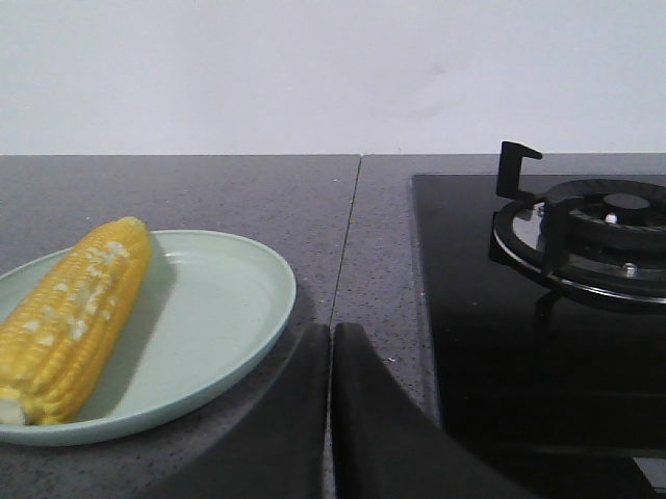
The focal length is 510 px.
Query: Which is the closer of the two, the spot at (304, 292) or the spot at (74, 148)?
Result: The spot at (304, 292).
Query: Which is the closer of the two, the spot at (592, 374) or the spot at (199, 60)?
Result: The spot at (592, 374).
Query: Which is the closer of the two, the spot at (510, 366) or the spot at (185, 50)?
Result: The spot at (510, 366).
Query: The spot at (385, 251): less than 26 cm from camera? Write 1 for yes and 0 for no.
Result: 0
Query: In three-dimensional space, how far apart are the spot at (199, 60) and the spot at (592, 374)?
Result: Around 55.3 cm.
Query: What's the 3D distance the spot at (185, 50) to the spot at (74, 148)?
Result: Around 20.4 cm.
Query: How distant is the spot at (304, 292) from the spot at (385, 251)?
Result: Around 7.9 cm.
